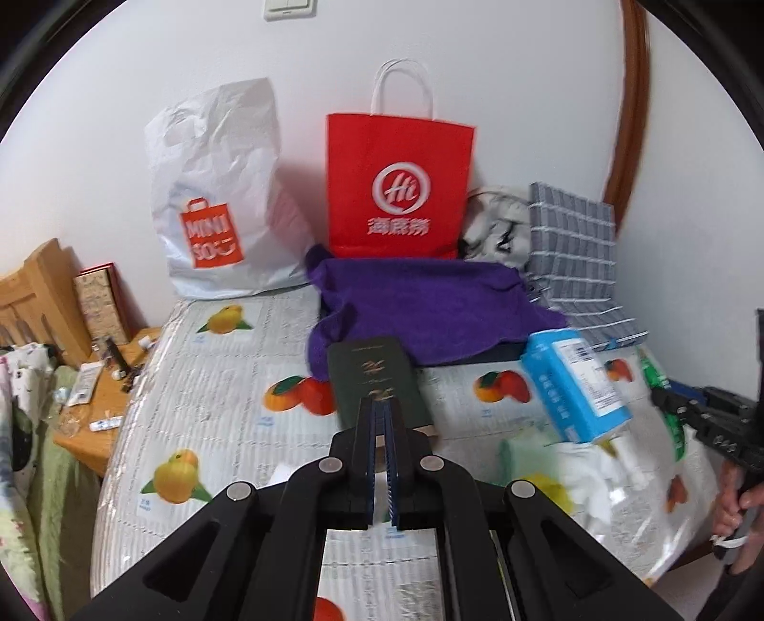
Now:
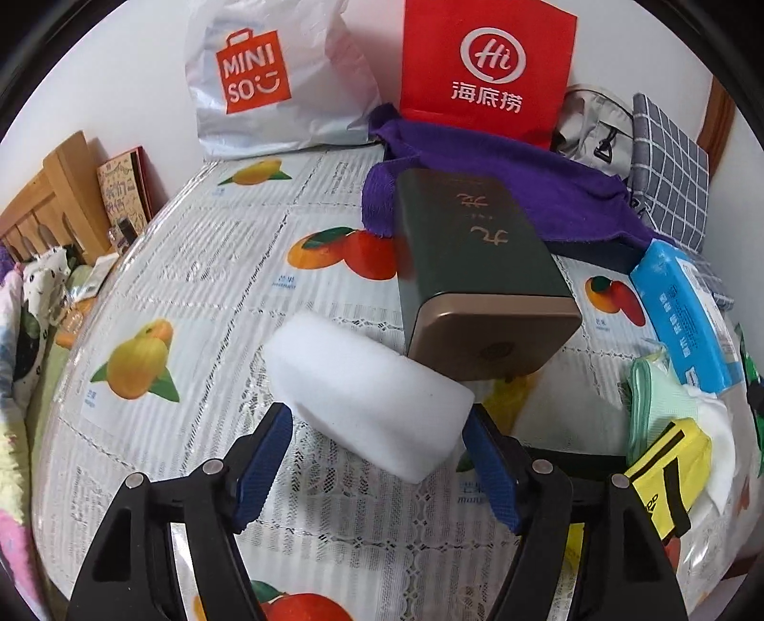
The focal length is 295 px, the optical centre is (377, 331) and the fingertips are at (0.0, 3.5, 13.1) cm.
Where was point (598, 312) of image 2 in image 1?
[484, 404]
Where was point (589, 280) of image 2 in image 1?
[478, 380]
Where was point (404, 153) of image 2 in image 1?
[333, 304]
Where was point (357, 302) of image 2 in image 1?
[313, 432]
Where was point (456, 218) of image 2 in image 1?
[361, 384]
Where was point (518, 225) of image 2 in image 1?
[401, 380]
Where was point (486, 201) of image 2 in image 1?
[383, 364]
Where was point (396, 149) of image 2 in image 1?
[327, 299]
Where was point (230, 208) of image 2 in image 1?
[212, 356]
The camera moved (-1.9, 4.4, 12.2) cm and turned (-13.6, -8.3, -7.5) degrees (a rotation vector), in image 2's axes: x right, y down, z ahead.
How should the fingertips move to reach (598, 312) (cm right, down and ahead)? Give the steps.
Match in image 1: (484, 404)
Lens distortion: too large to triangulate
Depth by eye ≈ 19.2 cm
Right of the camera ≈ 18.2 cm
Down from the camera ≈ -1.6 cm
Offset = (right, down, depth) - fingertips = (18.2, -1.6, 19.2) - (0.0, 3.5, 13.1) = (18.2, -5.1, 6.1) cm
Between the fingers? no
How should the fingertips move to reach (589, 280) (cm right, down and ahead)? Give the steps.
Match in image 1: (478, 380)
Lens distortion: too large to triangulate
Depth by eye ≈ 21.1 cm
Right of the camera ≈ 19.1 cm
Down from the camera ≈ -4.6 cm
Offset = (right, down, depth) - fingertips = (19.1, -4.6, 21.1) - (0.0, 3.5, 13.1) = (19.1, -8.1, 8.0) cm
Between the fingers? no
